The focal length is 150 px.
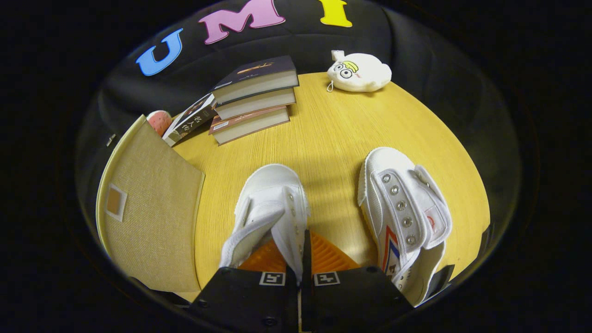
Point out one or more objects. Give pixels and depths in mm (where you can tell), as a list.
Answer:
- wooden table (333, 134): 261 mm
- white canvas shoe (270, 210)

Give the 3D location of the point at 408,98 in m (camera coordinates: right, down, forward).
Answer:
(0.302, -0.237, 0.294)

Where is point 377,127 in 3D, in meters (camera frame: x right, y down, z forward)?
(0.146, -0.098, 0.250)

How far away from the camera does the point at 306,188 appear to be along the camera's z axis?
0.214 metres

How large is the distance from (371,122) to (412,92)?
67.0 centimetres

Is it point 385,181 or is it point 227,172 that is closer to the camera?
point 385,181

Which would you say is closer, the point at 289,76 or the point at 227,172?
the point at 289,76

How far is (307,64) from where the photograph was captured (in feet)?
1.680

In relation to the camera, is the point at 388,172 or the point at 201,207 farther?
the point at 201,207

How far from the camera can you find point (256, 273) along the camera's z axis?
66 mm

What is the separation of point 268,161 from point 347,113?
199 mm

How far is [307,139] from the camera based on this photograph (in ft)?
0.869

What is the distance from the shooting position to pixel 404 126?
0.786 ft

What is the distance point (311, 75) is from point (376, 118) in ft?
1.160

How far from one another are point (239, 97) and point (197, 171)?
0.174 meters

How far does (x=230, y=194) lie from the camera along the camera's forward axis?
226mm

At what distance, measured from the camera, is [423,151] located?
200 mm

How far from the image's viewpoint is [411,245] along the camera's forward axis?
0.078m
